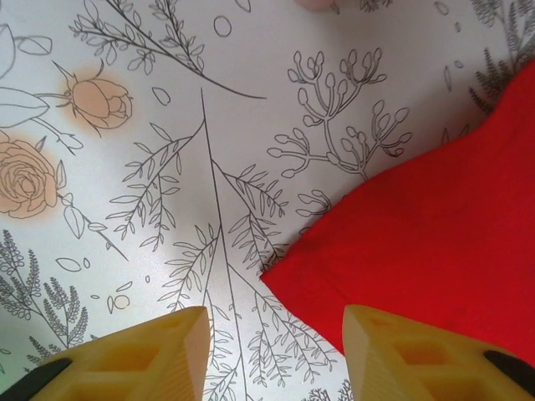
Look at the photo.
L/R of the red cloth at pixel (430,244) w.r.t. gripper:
right
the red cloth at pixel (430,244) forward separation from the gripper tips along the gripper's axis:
4.3 cm
